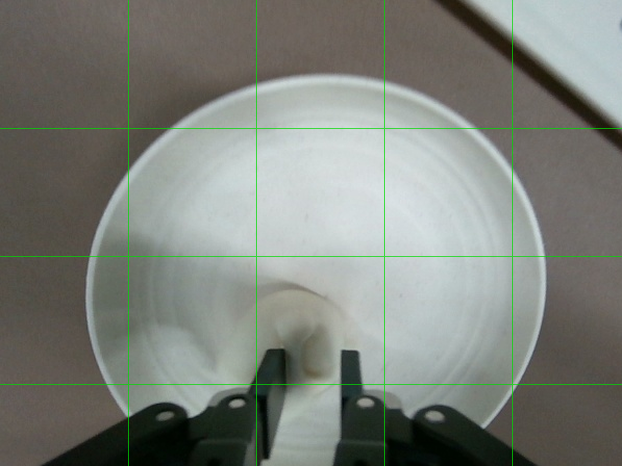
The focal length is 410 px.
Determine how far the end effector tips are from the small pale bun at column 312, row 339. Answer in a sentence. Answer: Right now, the small pale bun at column 312, row 339 is 2.1 cm from the gripper tips.
